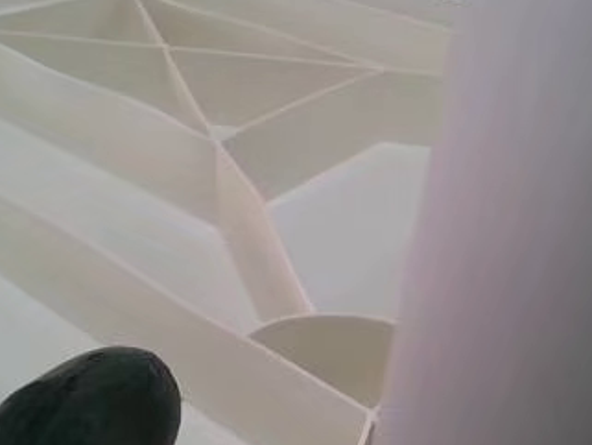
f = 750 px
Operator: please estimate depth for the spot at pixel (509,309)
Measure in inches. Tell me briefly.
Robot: Along the camera's viewing axis, the spot at pixel (509,309) is 1.8 in out.
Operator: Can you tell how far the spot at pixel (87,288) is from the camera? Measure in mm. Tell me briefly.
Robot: The distance between the lens and the spot at pixel (87,288) is 160 mm.
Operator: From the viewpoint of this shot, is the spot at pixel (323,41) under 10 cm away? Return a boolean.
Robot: false
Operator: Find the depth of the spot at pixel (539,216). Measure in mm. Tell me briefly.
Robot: The distance between the lens and the spot at pixel (539,216) is 41 mm.
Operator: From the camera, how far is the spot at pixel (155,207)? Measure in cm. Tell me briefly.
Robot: The distance between the lens and the spot at pixel (155,207) is 20.7 cm.
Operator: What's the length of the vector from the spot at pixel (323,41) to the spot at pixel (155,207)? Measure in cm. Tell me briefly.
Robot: The spot at pixel (323,41) and the spot at pixel (155,207) are 11.7 cm apart.
